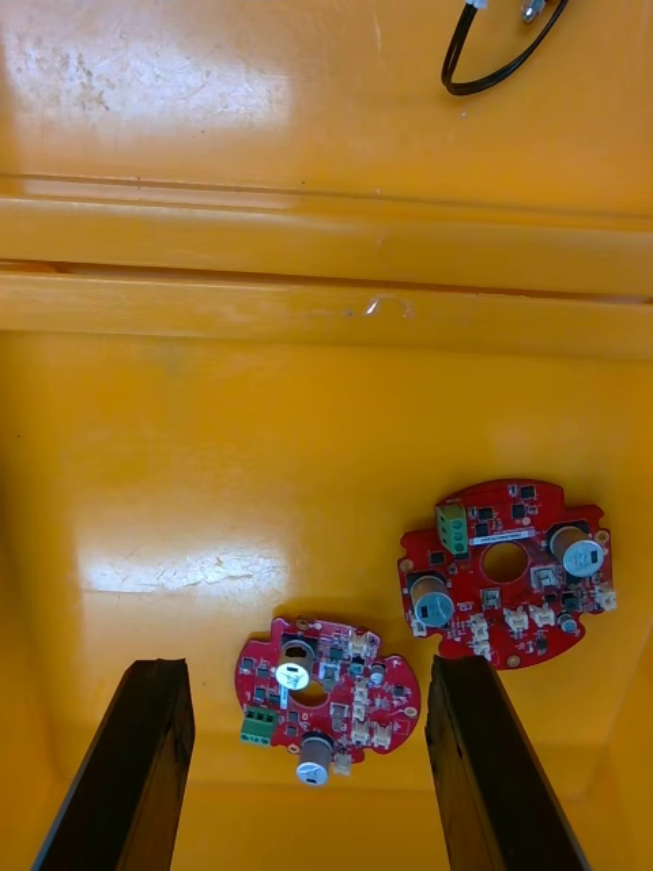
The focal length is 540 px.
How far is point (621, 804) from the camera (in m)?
0.28
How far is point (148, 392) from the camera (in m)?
0.21
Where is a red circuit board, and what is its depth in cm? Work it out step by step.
Location: (395, 705)
Edges: (236, 673), (419, 707)
Size in pixels = √((419 − 236)² + (707 − 673)²) = 186 px
Real size ≈ 8.9 cm
Distance from the camera = focal length × real size ÷ size in pixels = 540 × 8.9 ÷ 186 = 25.8 cm
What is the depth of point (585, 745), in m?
0.28
